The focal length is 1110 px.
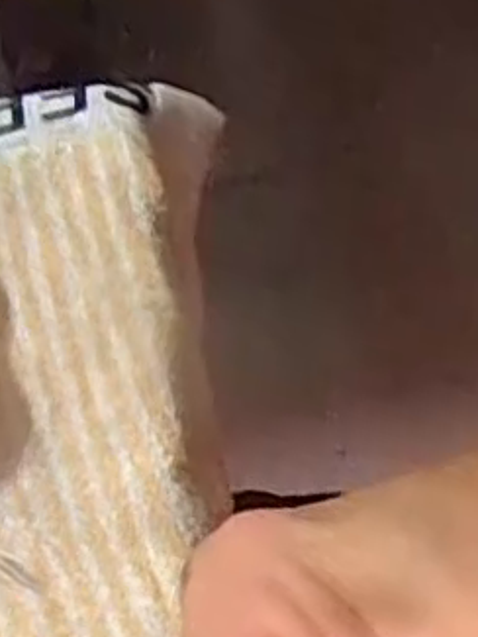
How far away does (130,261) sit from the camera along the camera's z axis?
348 millimetres

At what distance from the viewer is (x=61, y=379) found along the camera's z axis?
32.8 cm

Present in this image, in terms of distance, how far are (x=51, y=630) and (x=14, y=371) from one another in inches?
3.17

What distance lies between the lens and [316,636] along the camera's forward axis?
6.10 inches

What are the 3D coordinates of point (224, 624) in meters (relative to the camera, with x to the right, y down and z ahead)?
(-0.002, 0.044, 0.158)

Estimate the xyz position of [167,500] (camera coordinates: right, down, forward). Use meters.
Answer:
(-0.019, 0.050, 0.302)

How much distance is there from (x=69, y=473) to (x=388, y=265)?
0.590 metres

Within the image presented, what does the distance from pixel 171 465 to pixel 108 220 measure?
3.46 inches

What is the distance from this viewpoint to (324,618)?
0.156 meters

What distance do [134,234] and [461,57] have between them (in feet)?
1.473

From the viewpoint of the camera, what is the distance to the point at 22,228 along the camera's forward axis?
0.360m

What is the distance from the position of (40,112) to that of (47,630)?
17.6 centimetres

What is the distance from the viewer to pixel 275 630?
6.14 inches

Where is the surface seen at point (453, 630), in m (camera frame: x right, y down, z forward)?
(0.029, 0.042, 0.146)

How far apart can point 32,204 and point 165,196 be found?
4.2 cm

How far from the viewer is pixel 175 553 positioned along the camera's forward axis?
0.964 feet

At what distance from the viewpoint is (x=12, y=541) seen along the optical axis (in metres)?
0.300

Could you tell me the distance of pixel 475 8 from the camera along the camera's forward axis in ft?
2.286
